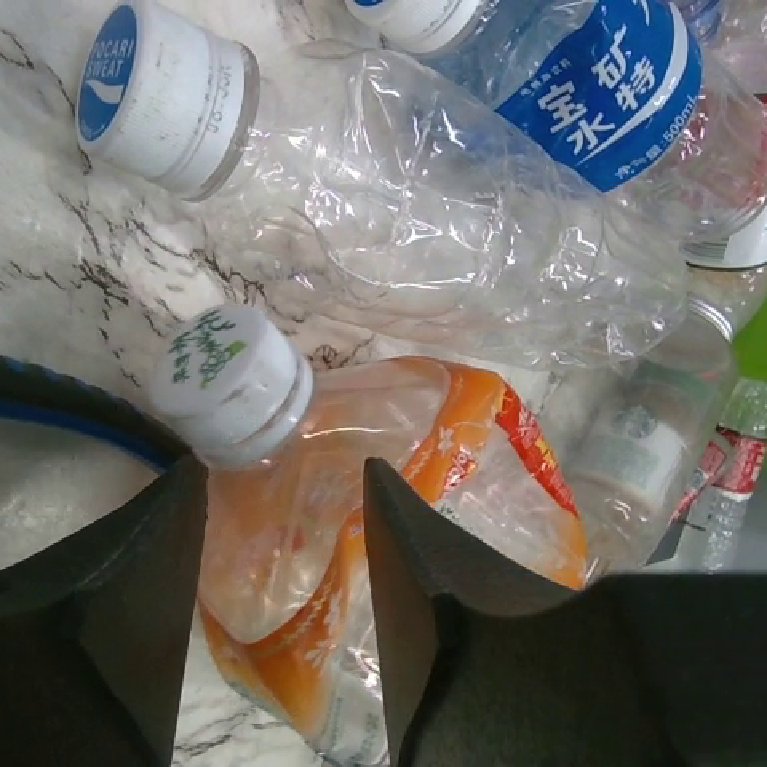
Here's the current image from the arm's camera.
How far forward along the tool axis does the blue label at (614, 95) sit relative to the gripper's fingertips? I need it in mm. Just the number.
95
How far to the side of the end effector does the blue label at (614, 95) lie? I need it in mm.
right 92
fingertips—the orange bottle at (286, 435) distance? I need it in mm. Just the number.
15
